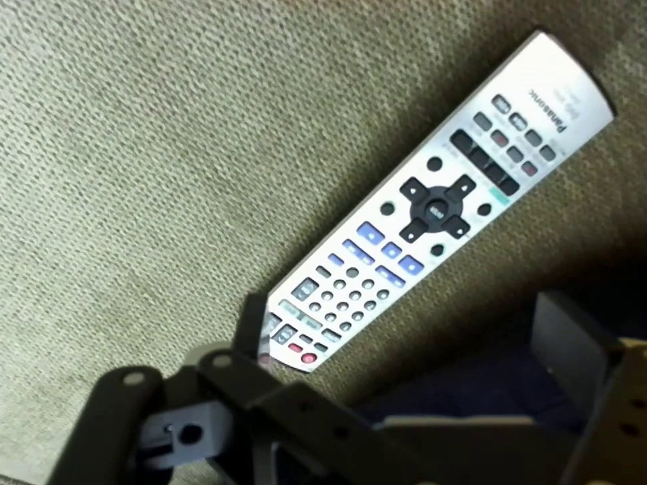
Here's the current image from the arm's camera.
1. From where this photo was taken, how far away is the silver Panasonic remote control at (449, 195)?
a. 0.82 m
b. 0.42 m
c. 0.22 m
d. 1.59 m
c.
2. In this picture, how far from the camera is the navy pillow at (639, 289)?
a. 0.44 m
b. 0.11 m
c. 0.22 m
c.
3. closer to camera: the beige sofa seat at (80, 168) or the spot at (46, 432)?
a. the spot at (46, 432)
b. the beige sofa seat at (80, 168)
b.
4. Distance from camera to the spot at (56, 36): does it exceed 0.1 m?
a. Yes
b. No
a.
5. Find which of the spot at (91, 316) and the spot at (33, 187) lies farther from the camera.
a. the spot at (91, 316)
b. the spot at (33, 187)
a.
